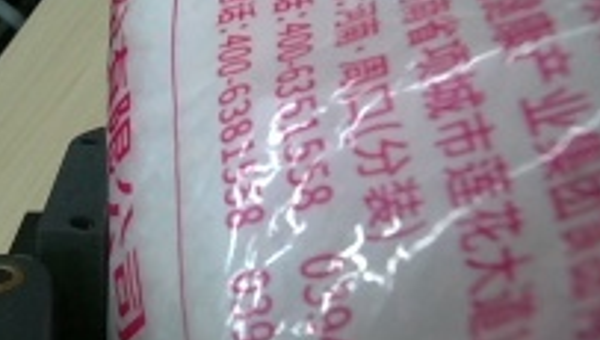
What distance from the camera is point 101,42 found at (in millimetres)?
365

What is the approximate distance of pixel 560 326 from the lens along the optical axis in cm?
4.3

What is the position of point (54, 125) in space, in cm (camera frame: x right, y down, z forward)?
(-14.0, -2.6, 34.9)

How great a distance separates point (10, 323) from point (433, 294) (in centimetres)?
3.1

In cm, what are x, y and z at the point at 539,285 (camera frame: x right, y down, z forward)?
(1.5, 0.7, 4.4)

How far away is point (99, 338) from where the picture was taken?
6.1 cm

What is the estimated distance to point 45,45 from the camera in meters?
0.404

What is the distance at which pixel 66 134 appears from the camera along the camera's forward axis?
1.106ft

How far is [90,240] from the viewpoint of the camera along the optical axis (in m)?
0.059

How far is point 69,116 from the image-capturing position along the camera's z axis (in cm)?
34.5

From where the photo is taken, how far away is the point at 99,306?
6.0 cm

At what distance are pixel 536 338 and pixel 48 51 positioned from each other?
1.326 ft

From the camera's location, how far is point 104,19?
37.5 centimetres

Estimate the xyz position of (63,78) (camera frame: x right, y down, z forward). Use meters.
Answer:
(-0.143, -0.056, 0.369)
